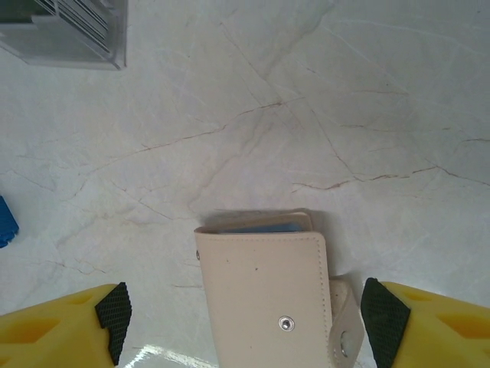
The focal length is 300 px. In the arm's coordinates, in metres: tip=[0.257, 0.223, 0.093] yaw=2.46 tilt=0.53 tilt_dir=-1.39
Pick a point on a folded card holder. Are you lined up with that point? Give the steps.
Folded card holder: at (264, 295)
Spot straight below the gripper: (299, 236)
Gap right in the picture ≈ -0.019 m
Gap up in the picture ≈ -0.036 m
Picture right, in the arm's axes = (cos(yaw), sin(yaw)) = (cos(2.46), sin(2.46)) = (-0.777, 0.630)
Picture up, in the arm's axes = (-sin(yaw), cos(yaw)) = (-0.630, -0.777)
Move = gap right * picture right + gap up * picture up = -0.019 * (-0.777, 0.630) + (-0.036) * (-0.630, -0.777) = (0.037, 0.016) m
Goal = tip + move = (0.257, 0.223) + (0.037, 0.016) = (0.294, 0.239) m
Distance to move = sqrt(0.037^2 + 0.016^2) = 0.040 m
Lined up (within 0.02 m)? 0.040 >= 0.02, so no
